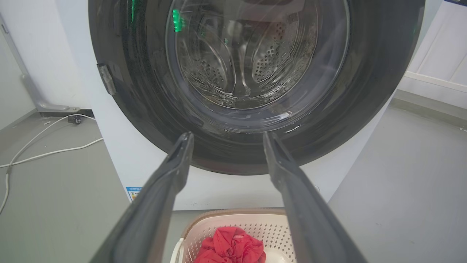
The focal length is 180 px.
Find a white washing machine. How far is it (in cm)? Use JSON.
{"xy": [216, 42], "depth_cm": 33.6}
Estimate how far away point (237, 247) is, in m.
0.421
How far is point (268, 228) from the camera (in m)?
0.454
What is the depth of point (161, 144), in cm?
35.0
